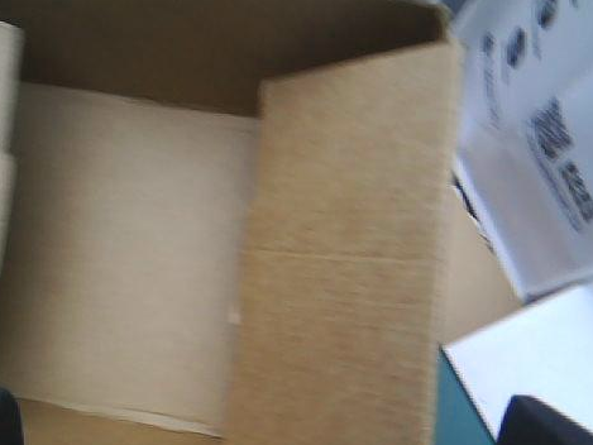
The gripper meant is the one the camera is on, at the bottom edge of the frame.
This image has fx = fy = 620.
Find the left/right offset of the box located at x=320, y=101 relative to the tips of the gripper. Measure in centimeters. right: 2.8
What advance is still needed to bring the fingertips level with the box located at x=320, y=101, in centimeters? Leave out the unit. 18.2
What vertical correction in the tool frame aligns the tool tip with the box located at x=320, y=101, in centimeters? up: 4.6
